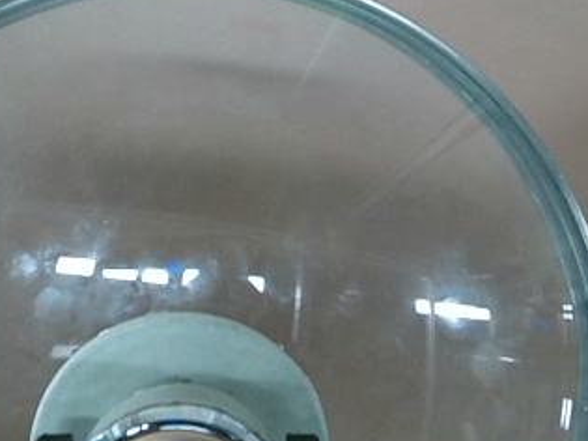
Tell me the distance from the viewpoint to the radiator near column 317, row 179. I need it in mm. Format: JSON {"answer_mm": null}
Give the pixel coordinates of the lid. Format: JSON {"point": [161, 212]}
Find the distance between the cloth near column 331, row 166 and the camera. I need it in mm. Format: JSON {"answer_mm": null}
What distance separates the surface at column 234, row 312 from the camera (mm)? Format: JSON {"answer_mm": 351}
